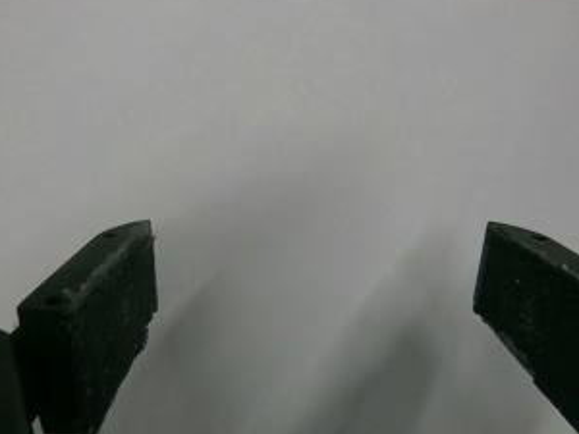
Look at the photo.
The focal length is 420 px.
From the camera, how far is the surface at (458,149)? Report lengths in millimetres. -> About 159 mm.
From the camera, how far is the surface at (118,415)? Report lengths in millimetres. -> About 107 mm.
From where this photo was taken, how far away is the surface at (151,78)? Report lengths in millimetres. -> About 167 mm.
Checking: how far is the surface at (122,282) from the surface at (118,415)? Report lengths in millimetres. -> About 50 mm.
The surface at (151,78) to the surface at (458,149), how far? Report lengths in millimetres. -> About 123 mm.
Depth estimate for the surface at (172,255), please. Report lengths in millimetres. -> About 130 mm.
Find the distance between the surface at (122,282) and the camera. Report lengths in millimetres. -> About 79 mm.
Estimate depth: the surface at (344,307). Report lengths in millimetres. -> About 126 mm.
